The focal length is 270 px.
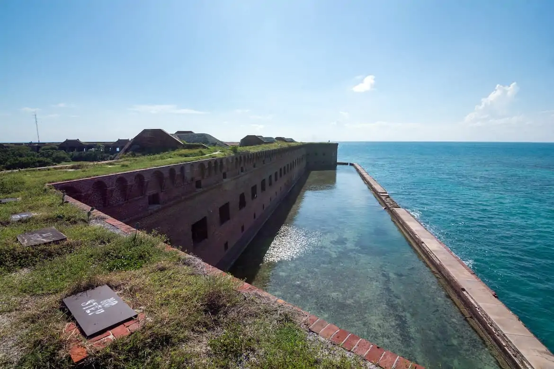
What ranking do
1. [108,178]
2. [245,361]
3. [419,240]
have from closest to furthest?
[245,361] → [108,178] → [419,240]

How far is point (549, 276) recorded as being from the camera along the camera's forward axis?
41.7 feet

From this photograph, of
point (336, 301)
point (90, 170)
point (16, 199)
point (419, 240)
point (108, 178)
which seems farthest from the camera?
point (419, 240)

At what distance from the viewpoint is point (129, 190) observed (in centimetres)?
769

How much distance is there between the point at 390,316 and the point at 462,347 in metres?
2.23

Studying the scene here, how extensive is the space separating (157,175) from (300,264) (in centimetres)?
828

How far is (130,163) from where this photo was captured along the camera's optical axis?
10867 mm

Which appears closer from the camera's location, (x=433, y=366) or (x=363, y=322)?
(x=433, y=366)

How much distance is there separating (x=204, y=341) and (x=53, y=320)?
154 centimetres

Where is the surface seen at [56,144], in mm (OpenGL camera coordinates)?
(-32146, 5904, -38938)

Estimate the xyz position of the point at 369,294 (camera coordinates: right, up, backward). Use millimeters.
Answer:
(3847, -4594, -11094)

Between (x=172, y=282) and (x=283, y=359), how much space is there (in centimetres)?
178

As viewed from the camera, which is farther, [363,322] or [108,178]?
[363,322]

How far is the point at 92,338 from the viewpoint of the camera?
8.44 ft

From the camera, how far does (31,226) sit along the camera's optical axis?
4617mm

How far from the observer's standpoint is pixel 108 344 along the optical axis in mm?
2473

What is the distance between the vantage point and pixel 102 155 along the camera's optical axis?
25.4 meters

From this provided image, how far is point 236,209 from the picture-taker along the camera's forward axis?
14992 mm

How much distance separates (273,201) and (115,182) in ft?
55.9

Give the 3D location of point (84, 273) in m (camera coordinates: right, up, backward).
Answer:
(-2.53, -1.17, -3.51)

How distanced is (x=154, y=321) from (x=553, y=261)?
19.7m

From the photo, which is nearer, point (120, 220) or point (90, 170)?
point (120, 220)

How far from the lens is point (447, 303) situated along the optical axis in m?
10.5
